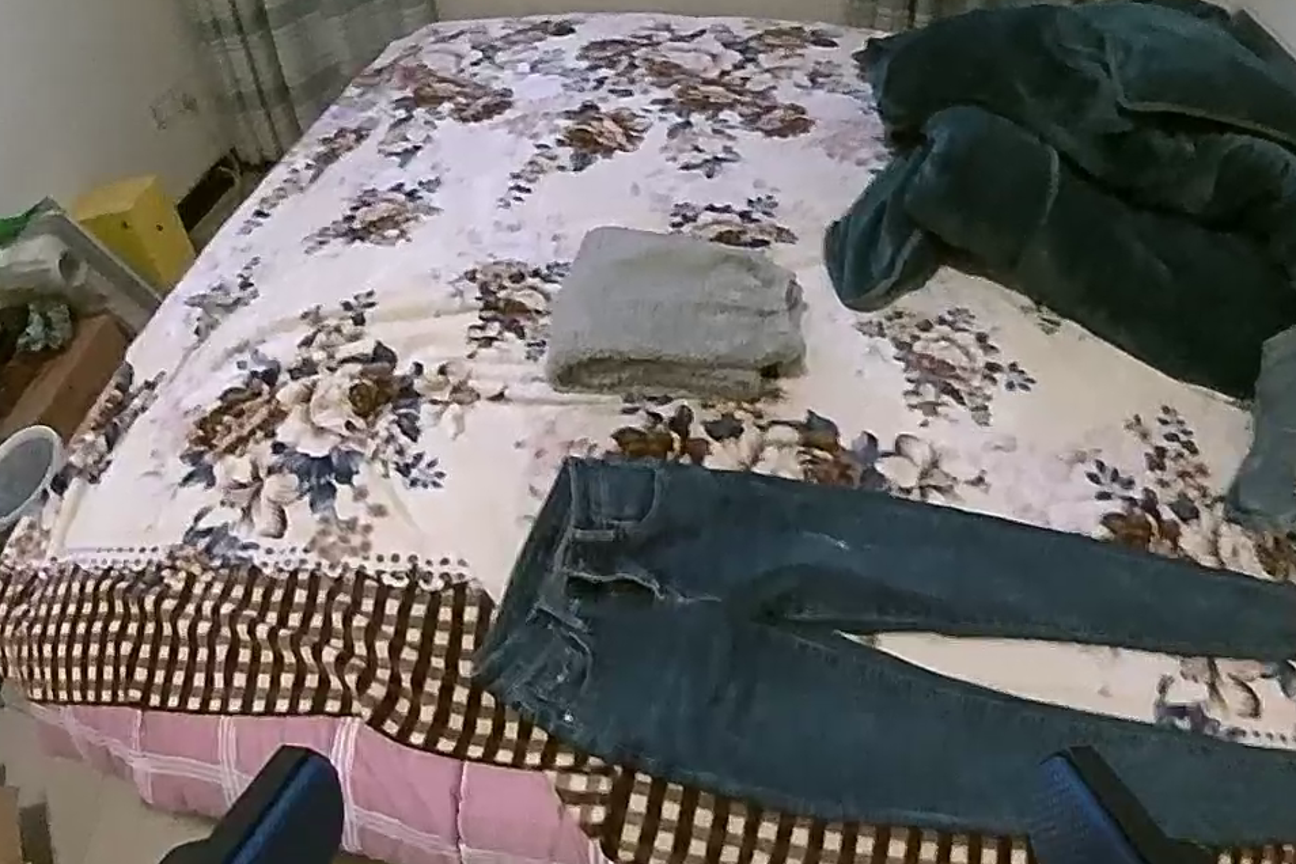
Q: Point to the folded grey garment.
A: (674, 314)
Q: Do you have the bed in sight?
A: Yes
